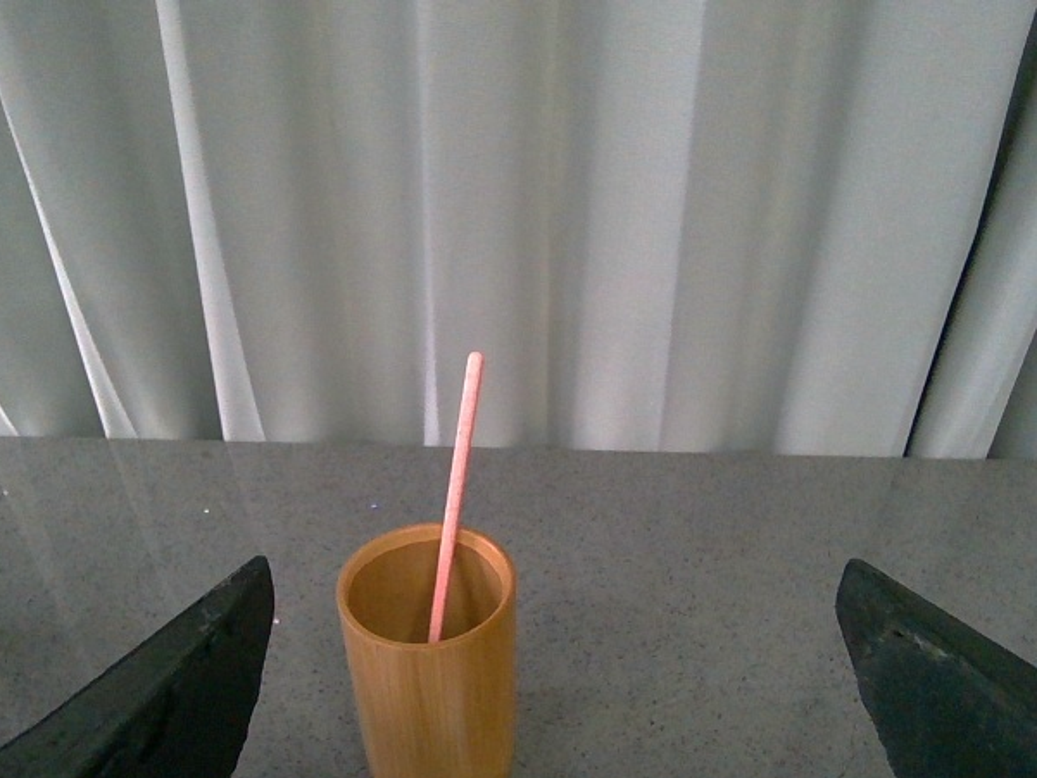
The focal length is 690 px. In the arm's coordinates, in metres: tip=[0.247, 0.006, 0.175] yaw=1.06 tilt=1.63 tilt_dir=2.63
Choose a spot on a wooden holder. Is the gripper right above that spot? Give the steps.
Wooden holder: at (437, 702)
Spot straight below the gripper: below the image
Error right in the image ≈ -0.035 m
Error up in the image ≈ 0.132 m
Image right, in the arm's axes = (cos(yaw), sin(yaw)) = (cos(1.06), sin(1.06)) = (0.489, 0.872)
Image up, in the arm's axes = (-sin(yaw), cos(yaw)) = (-0.872, 0.489)
Move = error right × image right + error up × image up = -0.035 × (0.489, 0.872) + 0.132 × (-0.872, 0.489) = (-0.132, 0.034) m
New position = tip + move = (0.247, 0.006) + (-0.132, 0.034) = (0.115, 0.040) m
Distance to move = √((-0.132)² + 0.034²) = 0.136 m
Lined up (within 0.02 m)? 0.136 ≥ 0.02, so no
